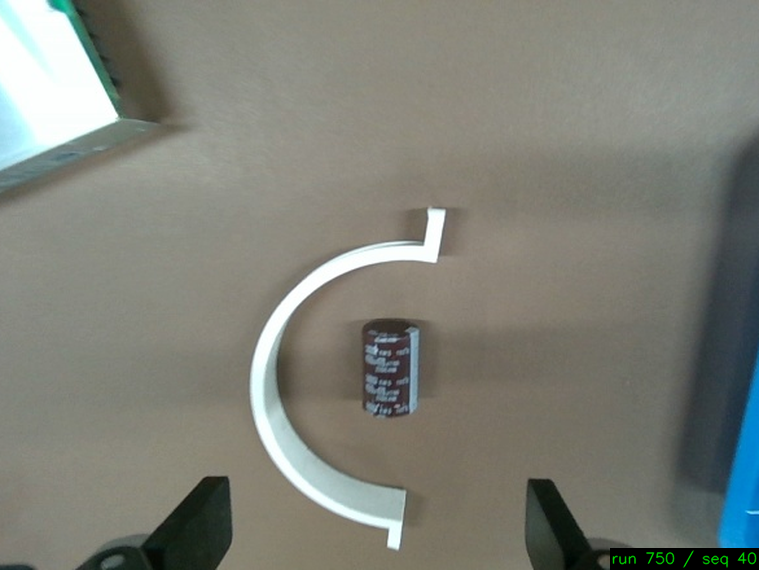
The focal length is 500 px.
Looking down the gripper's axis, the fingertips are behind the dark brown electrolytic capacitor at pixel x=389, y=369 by 95 millimetres.
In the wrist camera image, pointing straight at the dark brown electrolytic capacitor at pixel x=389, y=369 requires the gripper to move up.
